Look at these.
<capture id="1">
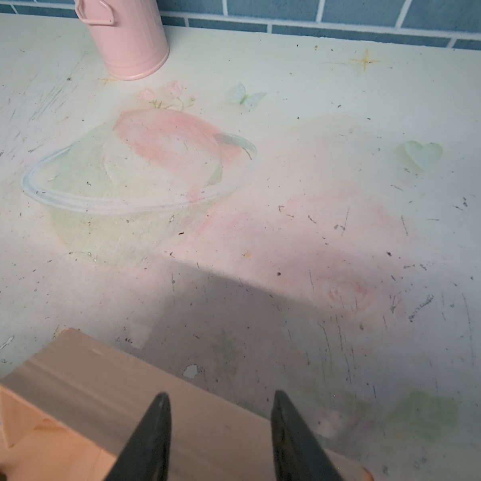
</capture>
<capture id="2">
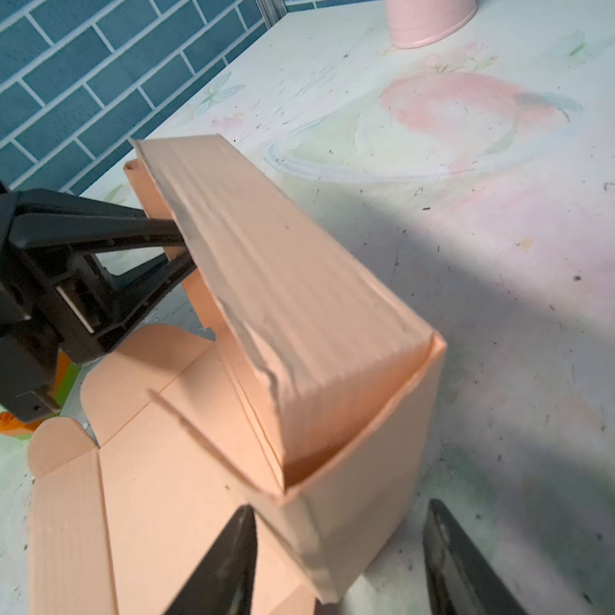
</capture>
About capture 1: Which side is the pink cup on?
left
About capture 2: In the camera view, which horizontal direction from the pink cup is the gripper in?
left
